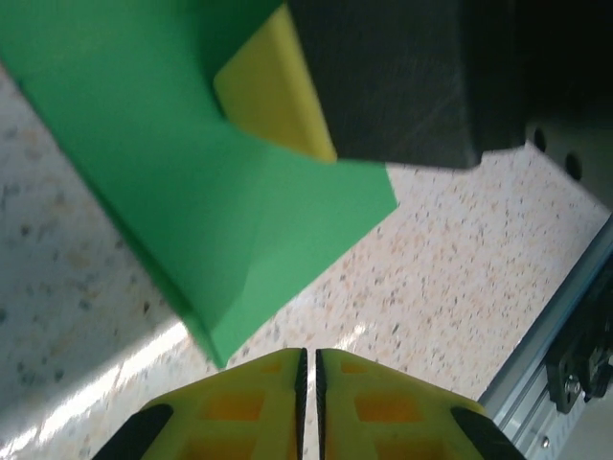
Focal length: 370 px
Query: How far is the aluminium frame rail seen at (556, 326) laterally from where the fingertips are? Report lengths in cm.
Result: Right: 19.6 cm
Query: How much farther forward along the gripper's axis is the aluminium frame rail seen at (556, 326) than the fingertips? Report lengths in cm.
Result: 16.4 cm
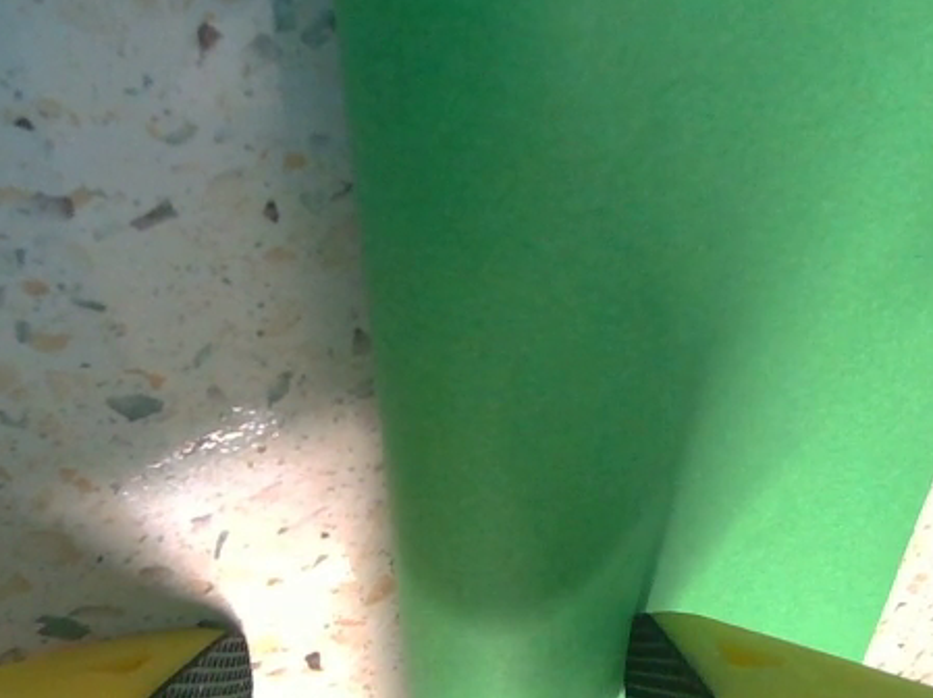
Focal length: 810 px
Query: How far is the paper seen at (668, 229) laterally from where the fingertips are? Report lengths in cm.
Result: Right: 2.3 cm
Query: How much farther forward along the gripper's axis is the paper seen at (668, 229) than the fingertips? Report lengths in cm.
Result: 0.7 cm
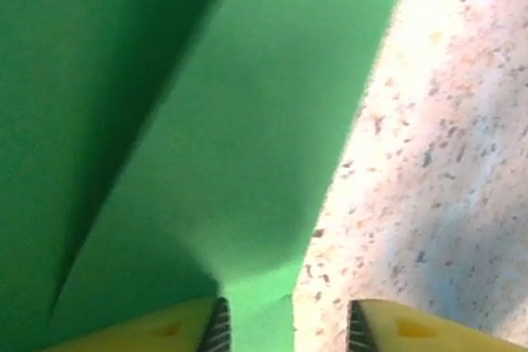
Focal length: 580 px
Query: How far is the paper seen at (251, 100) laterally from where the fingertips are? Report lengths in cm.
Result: Left: 0.5 cm
